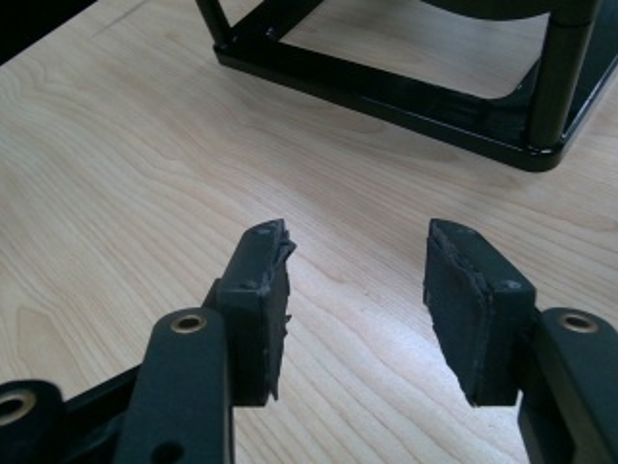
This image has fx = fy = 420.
In this picture, how far from the camera is the spot at pixel [24, 279]?
Options: 184 mm | 268 mm
Answer:
268 mm
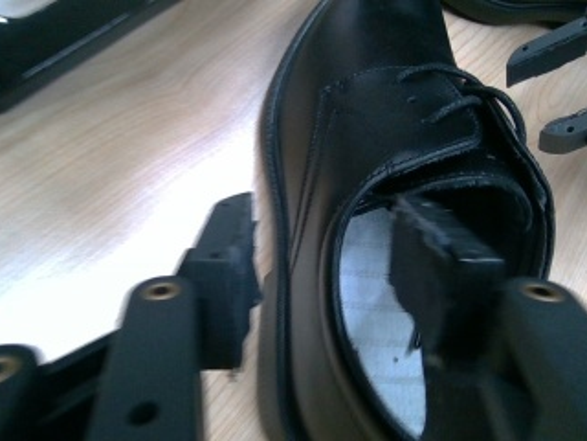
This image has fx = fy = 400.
In this picture, how far from the camera is the spot at pixel [531, 381]?
Options: 57 mm | 112 mm
Answer:
57 mm
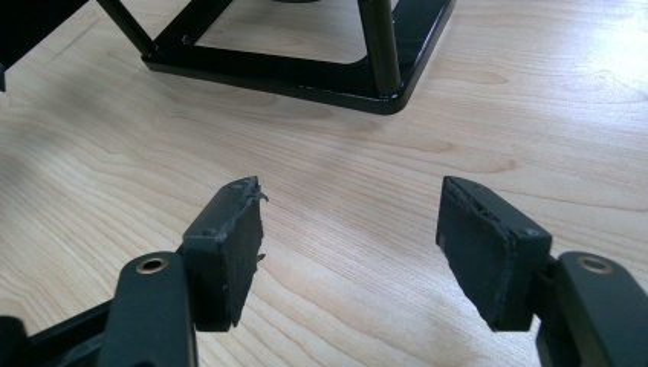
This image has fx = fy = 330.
In this picture, how far from the camera is the spot at pixel [494, 54]?
Options: 365 mm | 218 mm
Answer:
218 mm
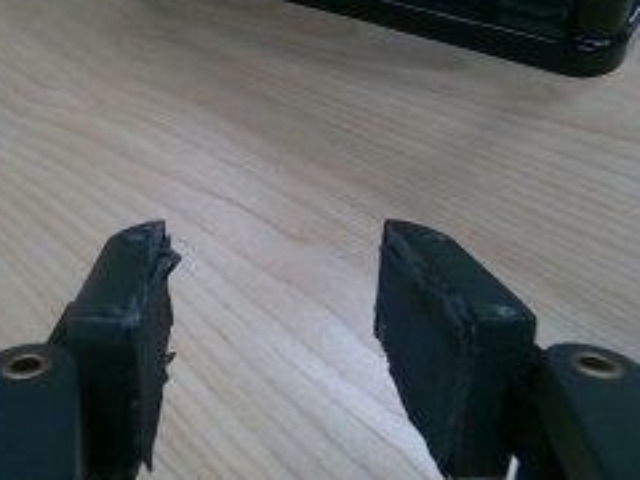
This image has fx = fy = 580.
In this picture, how far from the camera is the spot at pixel [518, 393]?
Options: 126 mm | 77 mm
Answer:
77 mm
